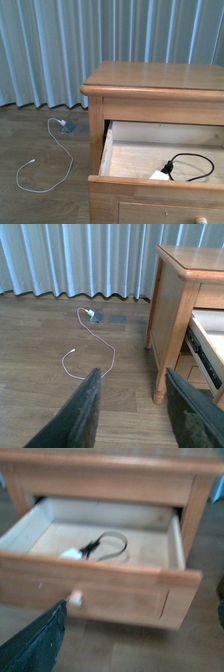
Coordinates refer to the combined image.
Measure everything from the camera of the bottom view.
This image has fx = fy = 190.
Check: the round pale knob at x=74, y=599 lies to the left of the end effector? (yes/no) Yes
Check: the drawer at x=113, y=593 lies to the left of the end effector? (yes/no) Yes
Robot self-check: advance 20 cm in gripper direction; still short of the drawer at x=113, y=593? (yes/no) No
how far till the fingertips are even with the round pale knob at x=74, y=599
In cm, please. 15.0
